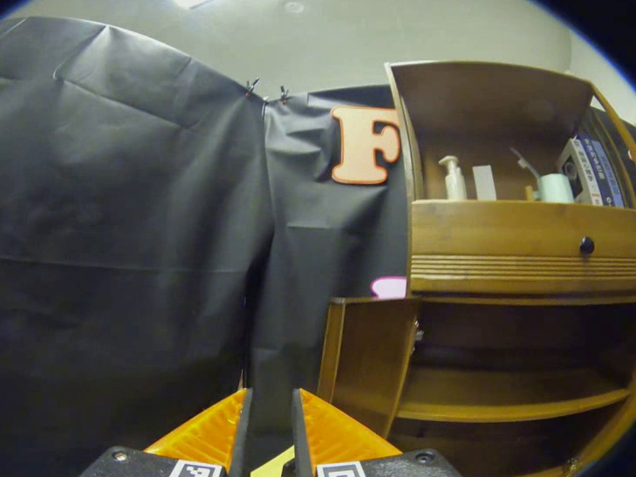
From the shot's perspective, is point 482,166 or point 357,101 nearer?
point 482,166

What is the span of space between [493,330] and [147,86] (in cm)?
102.0

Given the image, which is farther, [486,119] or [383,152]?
[383,152]

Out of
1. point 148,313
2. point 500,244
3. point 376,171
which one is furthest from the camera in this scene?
point 376,171

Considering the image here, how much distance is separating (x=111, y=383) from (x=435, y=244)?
584mm

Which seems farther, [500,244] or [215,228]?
[215,228]

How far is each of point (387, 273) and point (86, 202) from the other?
70.0 cm

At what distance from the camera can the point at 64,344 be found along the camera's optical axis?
0.846ft

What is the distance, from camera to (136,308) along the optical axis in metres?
0.388

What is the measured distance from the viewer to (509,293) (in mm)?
303

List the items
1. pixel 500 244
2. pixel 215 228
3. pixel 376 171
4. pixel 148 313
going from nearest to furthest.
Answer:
pixel 500 244 < pixel 148 313 < pixel 215 228 < pixel 376 171

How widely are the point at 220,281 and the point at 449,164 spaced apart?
0.607m

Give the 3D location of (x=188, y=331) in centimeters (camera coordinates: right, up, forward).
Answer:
(-24.9, -20.5, 47.2)

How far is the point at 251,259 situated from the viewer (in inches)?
24.69

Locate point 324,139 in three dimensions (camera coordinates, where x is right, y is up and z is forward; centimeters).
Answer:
(2.8, 36.3, 85.5)

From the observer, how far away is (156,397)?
0.400 meters

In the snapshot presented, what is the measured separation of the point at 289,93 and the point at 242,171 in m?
0.557

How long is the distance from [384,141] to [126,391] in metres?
0.996

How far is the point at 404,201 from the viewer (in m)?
0.747

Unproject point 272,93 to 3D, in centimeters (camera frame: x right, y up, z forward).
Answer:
(-15.7, 66.2, 96.8)

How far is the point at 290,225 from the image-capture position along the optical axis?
0.748 metres

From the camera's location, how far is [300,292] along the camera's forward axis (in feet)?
2.310

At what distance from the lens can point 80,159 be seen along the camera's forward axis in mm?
325
